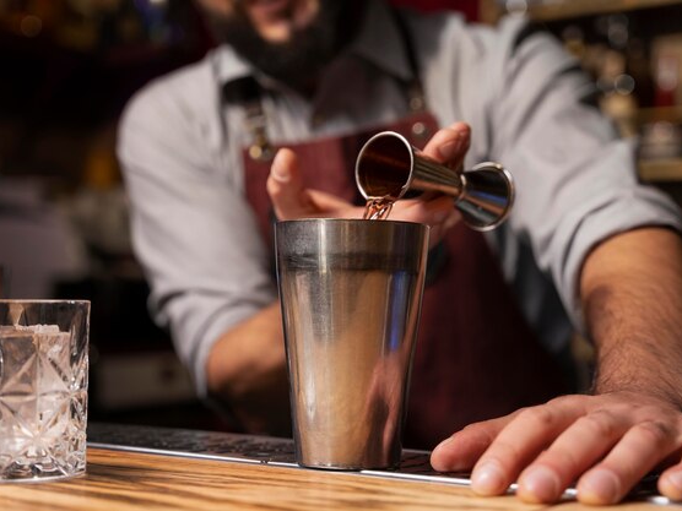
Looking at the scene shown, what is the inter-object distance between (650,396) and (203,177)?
3.85ft

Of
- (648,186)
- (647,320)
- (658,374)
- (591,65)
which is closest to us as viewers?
(658,374)

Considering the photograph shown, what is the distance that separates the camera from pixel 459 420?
1.69m

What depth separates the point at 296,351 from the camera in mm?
747

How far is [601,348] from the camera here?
1.11m

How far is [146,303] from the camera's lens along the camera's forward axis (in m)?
3.33

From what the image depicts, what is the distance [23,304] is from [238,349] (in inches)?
34.4

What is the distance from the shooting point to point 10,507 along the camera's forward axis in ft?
2.02

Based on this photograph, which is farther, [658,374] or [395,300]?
[658,374]

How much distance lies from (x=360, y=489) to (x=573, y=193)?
0.90 m

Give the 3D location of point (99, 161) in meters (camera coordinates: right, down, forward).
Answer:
(-0.91, -0.36, 3.97)

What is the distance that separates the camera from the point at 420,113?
1.80m

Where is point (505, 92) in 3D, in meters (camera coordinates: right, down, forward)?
(0.28, -0.27, 1.76)

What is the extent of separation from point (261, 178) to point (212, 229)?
12 centimetres

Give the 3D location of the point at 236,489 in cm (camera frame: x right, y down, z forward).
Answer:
(-7, 15, 66)

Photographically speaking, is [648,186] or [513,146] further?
[513,146]

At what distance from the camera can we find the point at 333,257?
0.71 m

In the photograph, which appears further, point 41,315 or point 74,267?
point 74,267

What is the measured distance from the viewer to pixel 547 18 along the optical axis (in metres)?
3.19

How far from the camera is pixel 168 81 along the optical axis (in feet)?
6.38

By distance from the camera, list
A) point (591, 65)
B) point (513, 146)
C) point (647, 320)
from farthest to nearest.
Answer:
point (591, 65), point (513, 146), point (647, 320)

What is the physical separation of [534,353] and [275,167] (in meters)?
0.81

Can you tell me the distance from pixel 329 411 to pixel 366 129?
1140mm
